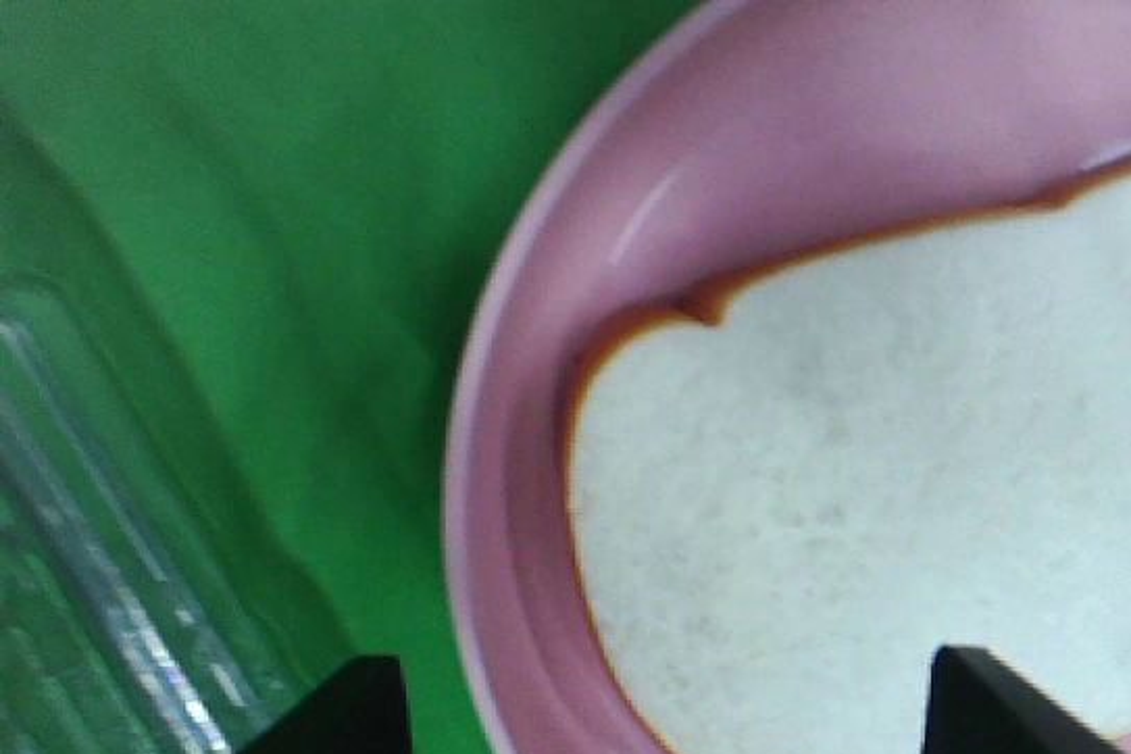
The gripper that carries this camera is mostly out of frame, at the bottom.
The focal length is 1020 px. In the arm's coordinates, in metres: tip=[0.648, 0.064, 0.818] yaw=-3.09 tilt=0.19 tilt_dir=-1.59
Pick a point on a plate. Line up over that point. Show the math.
Plate: at (780, 126)
Where the gripper would land: (651, 573)
Gap right in the image ≈ 0.021 m
Gap up in the image ≈ 0.077 m
Image right, in the arm's axes = (cos(yaw), sin(yaw)) = (cos(-3.09), sin(-3.09)) = (-0.999, -0.052)
Image up, in the arm's axes = (-sin(yaw), cos(yaw)) = (0.052, -0.999)
Move = gap right * image right + gap up * image up = 0.021 * (-0.999, -0.052) + 0.077 * (0.052, -0.999) = (-0.017, -0.078) m
New position = tip + move = (0.648, 0.064) + (-0.017, -0.078) = (0.631, -0.014) m
Distance to move = sqrt((-0.017)^2 + (-0.078)^2) = 0.080 m
Lined up before moving (within 0.02 m)? 0.080 >= 0.02, so no
